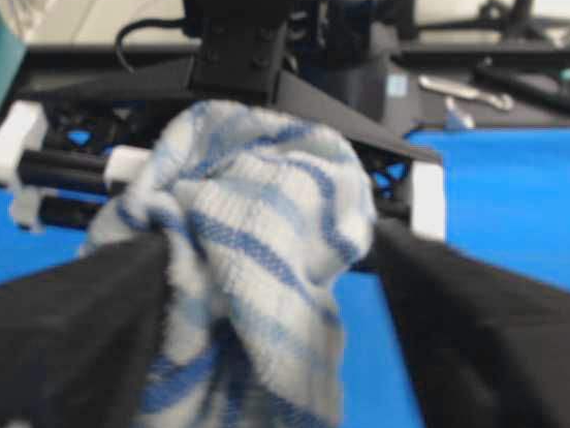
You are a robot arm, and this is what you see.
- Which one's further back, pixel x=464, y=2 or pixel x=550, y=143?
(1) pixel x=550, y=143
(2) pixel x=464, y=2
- (2)
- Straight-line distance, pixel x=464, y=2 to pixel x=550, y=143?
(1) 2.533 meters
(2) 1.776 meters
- (2)
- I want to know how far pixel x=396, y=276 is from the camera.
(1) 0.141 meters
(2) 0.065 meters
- (1)
